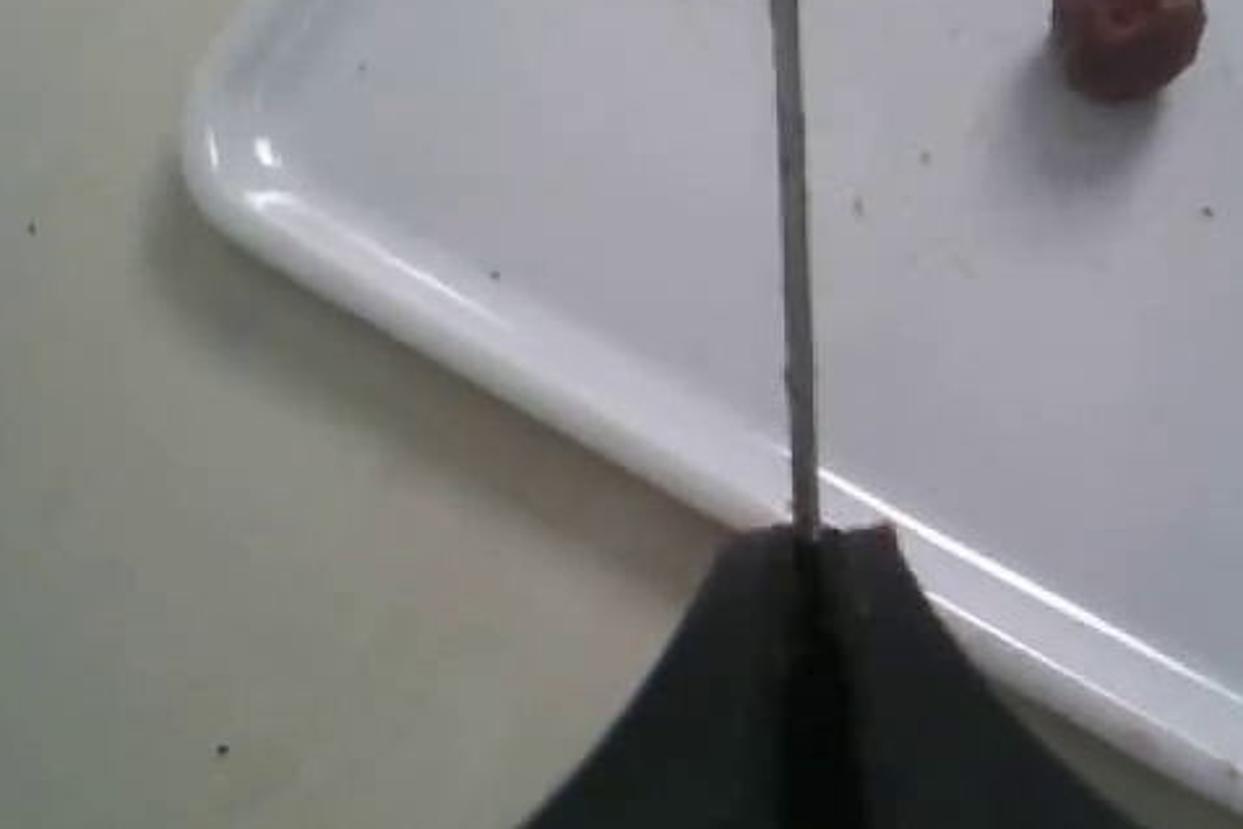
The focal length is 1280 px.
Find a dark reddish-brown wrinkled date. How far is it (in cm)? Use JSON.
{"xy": [1132, 16], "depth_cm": 22.7}
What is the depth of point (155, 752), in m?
0.223
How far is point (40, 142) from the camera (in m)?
0.268
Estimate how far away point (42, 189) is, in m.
0.264
